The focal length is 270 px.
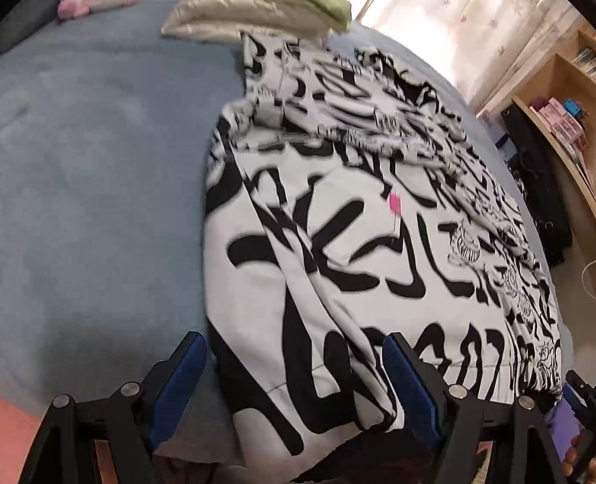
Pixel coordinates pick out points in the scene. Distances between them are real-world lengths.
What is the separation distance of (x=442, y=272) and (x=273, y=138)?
0.635 feet

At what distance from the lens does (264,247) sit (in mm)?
136

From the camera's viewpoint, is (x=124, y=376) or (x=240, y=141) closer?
(x=124, y=376)

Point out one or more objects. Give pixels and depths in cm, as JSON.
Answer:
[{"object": "blue bed", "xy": [77, 181], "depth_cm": 13.8}]

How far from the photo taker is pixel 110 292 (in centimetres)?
11.6

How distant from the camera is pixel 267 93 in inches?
9.96

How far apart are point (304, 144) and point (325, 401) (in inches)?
8.27

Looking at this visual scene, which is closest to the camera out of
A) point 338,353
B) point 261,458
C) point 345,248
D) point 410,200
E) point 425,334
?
point 261,458

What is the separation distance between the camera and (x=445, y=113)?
18.88 inches

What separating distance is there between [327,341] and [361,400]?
34 mm

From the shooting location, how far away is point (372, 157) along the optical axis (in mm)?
285

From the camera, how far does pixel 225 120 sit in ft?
0.60

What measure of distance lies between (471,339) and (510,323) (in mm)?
140

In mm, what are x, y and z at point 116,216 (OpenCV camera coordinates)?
(-114, -19, 140)

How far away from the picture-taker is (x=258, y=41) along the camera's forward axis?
0.30 metres

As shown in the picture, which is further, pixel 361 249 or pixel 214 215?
pixel 361 249

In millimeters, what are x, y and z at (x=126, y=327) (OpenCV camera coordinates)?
(-89, 42, 111)

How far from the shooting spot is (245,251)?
13.1 centimetres
